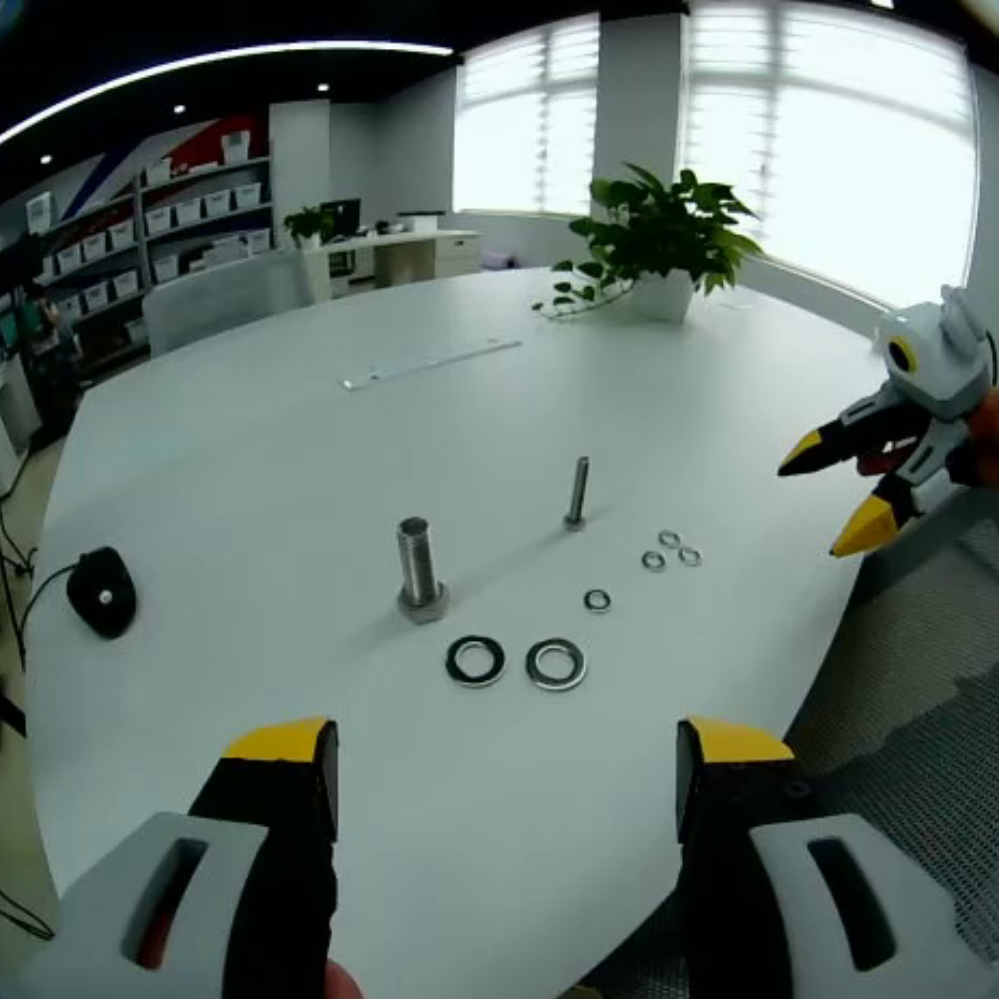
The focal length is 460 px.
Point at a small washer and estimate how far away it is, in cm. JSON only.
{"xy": [463, 644], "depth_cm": 27.7}
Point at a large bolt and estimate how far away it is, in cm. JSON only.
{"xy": [420, 601], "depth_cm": 27.5}
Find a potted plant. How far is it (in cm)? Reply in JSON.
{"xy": [666, 246], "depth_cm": 77.5}
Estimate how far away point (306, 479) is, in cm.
40.8
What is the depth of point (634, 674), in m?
0.261
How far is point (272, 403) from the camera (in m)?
0.541
